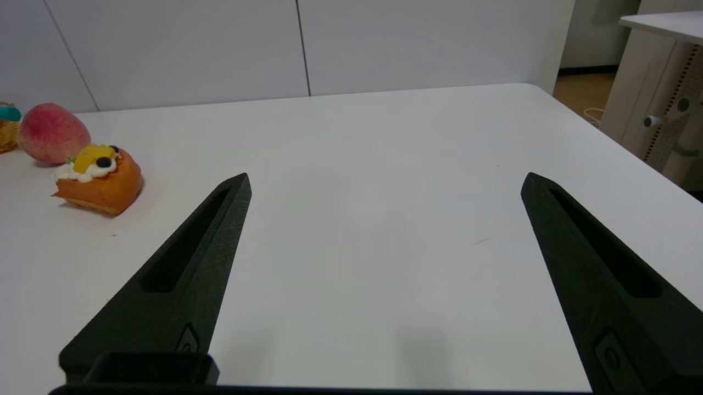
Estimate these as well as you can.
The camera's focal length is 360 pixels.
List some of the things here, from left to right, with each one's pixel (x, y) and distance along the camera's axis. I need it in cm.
teal plastic object: [7, 112], 52.6 cm
yellow wicker basket: [9, 130], 52.5 cm
red peach: [49, 133], 44.8 cm
orange pastry toy: [105, 179], 35.8 cm

